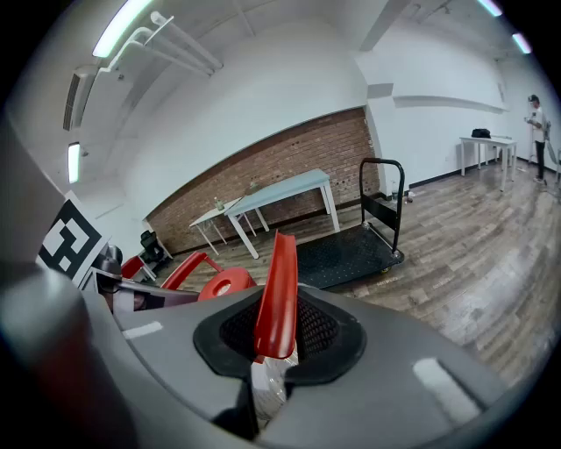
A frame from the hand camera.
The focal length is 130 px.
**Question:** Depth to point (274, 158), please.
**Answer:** 72.1 inches, roughly.

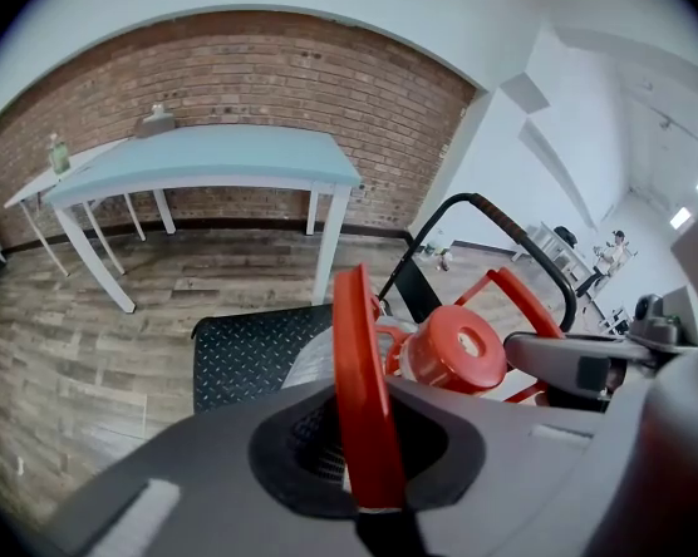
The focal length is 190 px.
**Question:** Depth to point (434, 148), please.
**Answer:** 46.3 inches, roughly.

